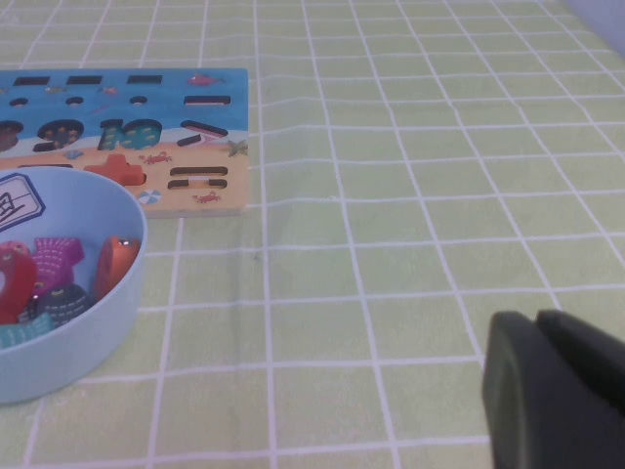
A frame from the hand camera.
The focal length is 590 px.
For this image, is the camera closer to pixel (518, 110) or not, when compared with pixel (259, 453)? No
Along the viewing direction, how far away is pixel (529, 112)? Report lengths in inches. About 17.9in
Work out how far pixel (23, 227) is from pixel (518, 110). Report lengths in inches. About 14.0in
